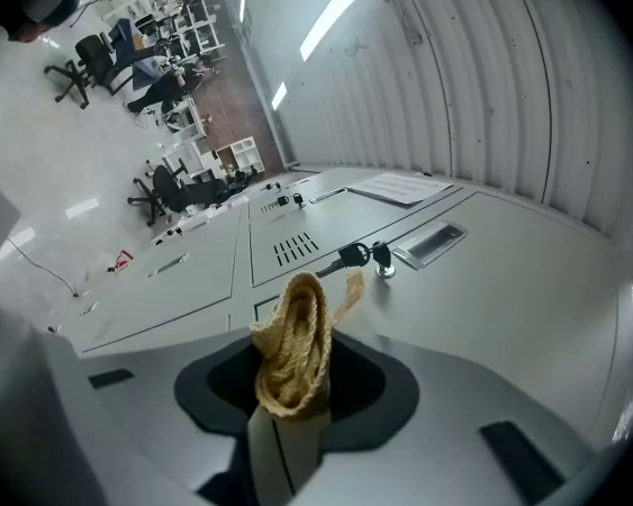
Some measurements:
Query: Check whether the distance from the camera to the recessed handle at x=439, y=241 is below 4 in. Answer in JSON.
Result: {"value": false}
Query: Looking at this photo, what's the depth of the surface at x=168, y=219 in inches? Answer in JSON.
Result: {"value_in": 71.0}
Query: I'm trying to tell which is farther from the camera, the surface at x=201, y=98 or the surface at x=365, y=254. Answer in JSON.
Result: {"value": "surface at x=201, y=98"}
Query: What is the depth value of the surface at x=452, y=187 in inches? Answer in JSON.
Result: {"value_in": 11.4}
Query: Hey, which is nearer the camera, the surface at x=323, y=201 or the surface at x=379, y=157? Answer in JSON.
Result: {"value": "surface at x=323, y=201"}
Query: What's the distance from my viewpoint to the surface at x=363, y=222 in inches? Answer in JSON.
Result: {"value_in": 10.6}
